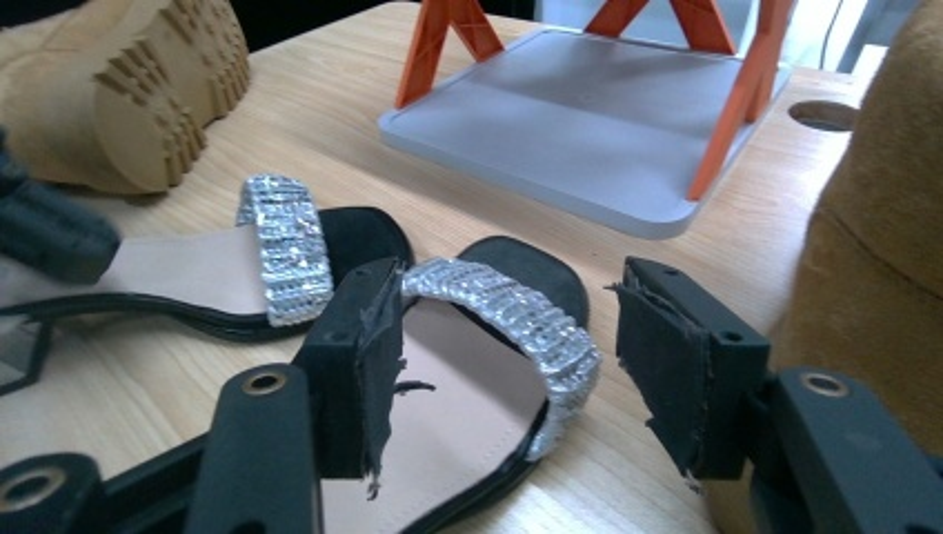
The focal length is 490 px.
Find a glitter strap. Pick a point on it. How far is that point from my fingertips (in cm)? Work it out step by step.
Where the fingertips would meet: pixel (508, 294), depth ≈ 11.2 cm
Glitter strap: pixel (505, 310), depth ≈ 17.2 cm
Forward = object depth − fingertip depth = 17.2 − 11.2 = 6.0 cm
Right of the fingertips ≈ 0.4 cm
Down from the fingertips ≈ 0.9 cm
Straight-line distance = √(forward² + right² + down²) = √(6.0² + 0.4² + 0.9²) = 6.1 cm
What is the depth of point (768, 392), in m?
0.070
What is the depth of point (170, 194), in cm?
34.3
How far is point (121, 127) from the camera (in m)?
0.304
